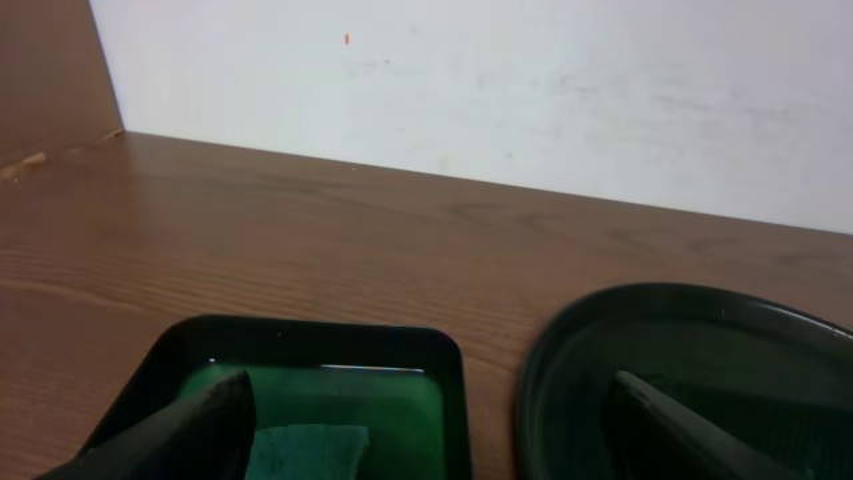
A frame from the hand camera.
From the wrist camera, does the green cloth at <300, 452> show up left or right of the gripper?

Left.

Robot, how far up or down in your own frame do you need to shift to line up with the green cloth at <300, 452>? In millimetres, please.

Down 139 millimeters.

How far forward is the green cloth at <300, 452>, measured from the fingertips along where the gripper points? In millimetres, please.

Approx. 92 millimeters.

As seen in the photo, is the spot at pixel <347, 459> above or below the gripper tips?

Below.

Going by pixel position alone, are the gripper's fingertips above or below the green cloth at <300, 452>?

Above.

